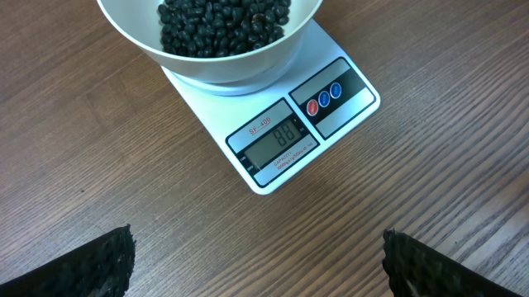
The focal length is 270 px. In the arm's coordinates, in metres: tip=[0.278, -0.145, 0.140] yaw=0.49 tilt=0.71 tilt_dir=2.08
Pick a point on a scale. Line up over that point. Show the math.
Scale: pixel (285, 133)
Where the gripper would land: (266, 229)
Gap right in the picture ~ 0.017 m
Gap up in the picture ~ 0.085 m
Picture right, in the arm's axes = (cos(yaw), sin(yaw)) = (cos(0.49), sin(0.49)) = (0.882, 0.471)
Picture up, in the arm's axes = (-sin(yaw), cos(yaw)) = (-0.471, 0.882)
Move = gap right * picture right + gap up * picture up = 0.017 * (0.882, 0.471) + 0.085 * (-0.471, 0.882) = (-0.025, 0.083) m
Target = tip + move = (0.278, -0.145) + (-0.025, 0.083) = (0.253, -0.062) m
Length of the move = sqrt((-0.025)**2 + 0.083**2) = 0.087 m
Lined up before the move (within 0.02 m)? 0.087 >= 0.02, so no
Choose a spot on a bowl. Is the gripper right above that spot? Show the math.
Bowl: pixel (216, 68)
Where the gripper would land: (266, 229)
Gap right in the picture ~ -0.033 m
Gap up in the picture ~ 0.105 m
Picture right, in the arm's axes = (cos(yaw), sin(yaw)) = (cos(0.49), sin(0.49)) = (0.882, 0.471)
Picture up, in the arm's axes = (-sin(yaw), cos(yaw)) = (-0.471, 0.882)
Move = gap right * picture right + gap up * picture up = -0.033 * (0.882, 0.471) + 0.105 * (-0.471, 0.882) = (-0.079, 0.077) m
Target = tip + move = (0.278, -0.145) + (-0.079, 0.077) = (0.199, -0.068) m
Length of the move = sqrt((-0.079)**2 + 0.077**2) = 0.110 m
Lined up (within 0.02 m)? 0.110 >= 0.02, so no
